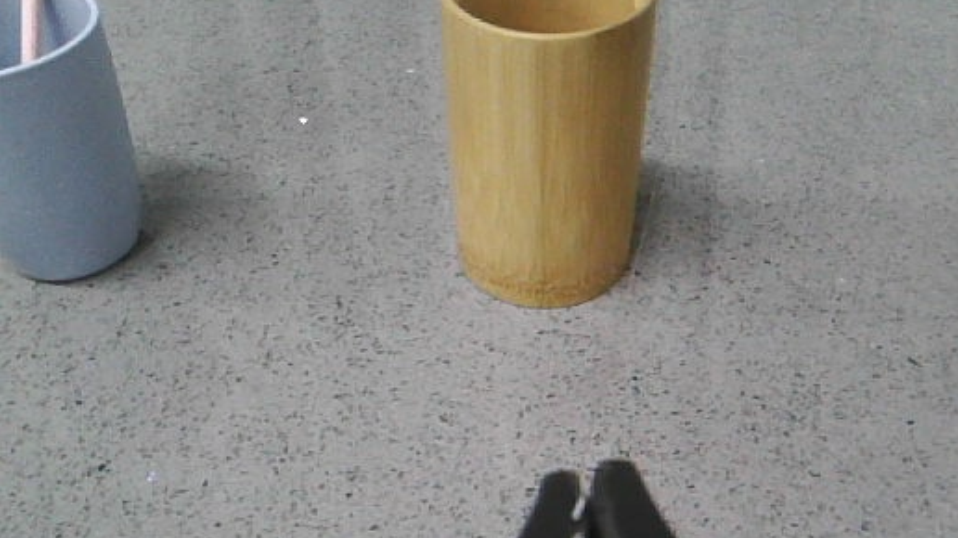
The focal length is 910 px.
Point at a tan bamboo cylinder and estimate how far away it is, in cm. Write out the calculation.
Location: (546, 15)
Endpoints: (450, 113), (642, 129)
Size in pixels = √((642 − 450)² + (129 − 113)²) = 193 px
Real size ≈ 7.3 cm
Depth = focal length × real size / size in pixels = 910 × 7.3 / 193 = 34.4 cm
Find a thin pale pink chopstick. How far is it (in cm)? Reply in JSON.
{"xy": [26, 15], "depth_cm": 35.4}
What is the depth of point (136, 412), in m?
0.340
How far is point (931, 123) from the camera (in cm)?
51.5
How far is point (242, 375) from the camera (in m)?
0.356
